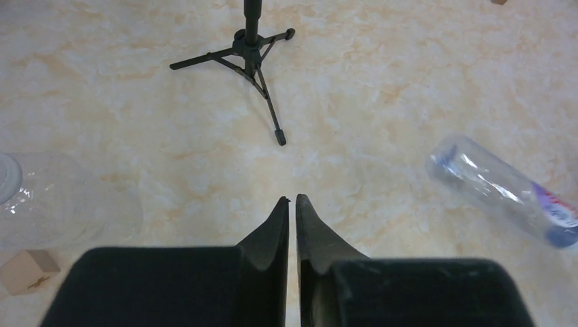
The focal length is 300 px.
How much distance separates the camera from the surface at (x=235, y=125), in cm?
Roughly 39.8 cm.
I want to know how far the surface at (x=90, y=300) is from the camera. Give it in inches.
Roughly 1.2 in from the viewpoint.
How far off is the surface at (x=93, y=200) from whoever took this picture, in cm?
The depth is 23.0 cm.
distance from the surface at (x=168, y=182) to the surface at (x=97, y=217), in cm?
About 12.4 cm, straight-line.
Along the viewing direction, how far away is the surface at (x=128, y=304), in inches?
The camera is 1.2 in from the surface at (x=128, y=304).
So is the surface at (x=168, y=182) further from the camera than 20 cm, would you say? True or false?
true
